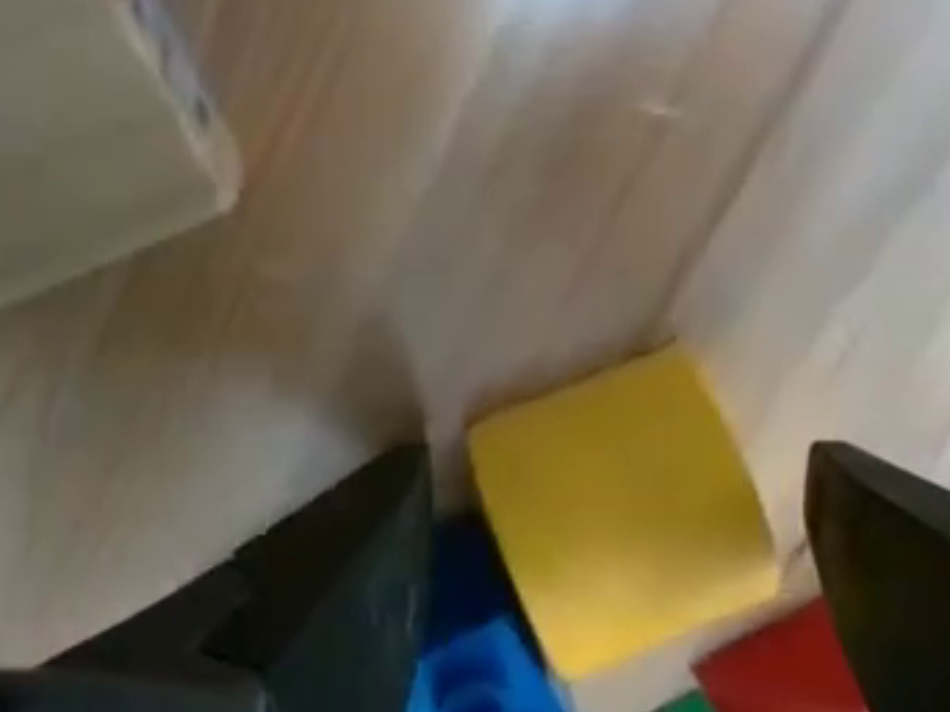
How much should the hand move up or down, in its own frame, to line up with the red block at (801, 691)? Down 1.7 inches.
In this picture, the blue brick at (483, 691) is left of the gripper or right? Left.
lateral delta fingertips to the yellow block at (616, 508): Left 0.1 inches.
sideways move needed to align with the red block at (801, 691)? Right 1.1 inches.
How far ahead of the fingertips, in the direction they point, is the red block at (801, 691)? 0.5 inches.
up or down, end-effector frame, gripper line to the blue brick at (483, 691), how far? Down 0.9 inches.
